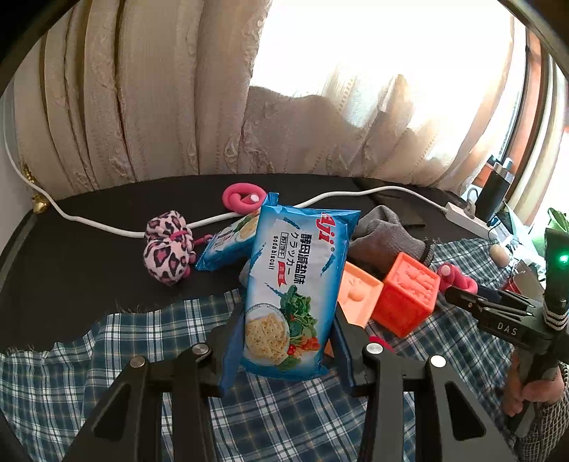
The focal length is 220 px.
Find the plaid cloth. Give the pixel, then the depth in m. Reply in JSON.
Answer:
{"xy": [142, 341], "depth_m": 0.140}

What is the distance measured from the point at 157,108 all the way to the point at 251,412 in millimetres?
377

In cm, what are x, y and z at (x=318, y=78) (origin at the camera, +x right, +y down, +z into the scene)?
(5.0, -27.6, 26.9)

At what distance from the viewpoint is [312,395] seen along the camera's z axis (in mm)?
137

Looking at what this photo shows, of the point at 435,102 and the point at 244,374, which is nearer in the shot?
the point at 244,374

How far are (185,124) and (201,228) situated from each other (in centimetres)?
17.1

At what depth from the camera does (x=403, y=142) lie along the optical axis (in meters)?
0.386

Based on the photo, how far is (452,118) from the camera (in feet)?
0.957

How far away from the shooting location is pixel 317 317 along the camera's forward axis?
0.098 m

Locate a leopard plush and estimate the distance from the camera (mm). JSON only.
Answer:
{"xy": [167, 249], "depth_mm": 175}

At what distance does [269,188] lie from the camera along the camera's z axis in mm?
348

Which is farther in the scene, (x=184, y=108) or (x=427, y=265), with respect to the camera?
(x=184, y=108)

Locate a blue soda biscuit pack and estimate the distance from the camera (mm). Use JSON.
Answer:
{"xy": [295, 281], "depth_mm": 101}

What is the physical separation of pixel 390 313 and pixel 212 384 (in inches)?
6.62

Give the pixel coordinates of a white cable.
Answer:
(105, 227)

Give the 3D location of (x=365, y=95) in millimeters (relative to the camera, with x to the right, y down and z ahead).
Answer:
(128, -252, 276)

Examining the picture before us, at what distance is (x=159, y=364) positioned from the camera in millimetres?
67

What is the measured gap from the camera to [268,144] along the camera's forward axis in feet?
1.134

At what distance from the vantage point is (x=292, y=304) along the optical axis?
99mm

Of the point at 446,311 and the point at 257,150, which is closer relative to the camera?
the point at 446,311

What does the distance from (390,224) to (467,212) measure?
1.273 ft
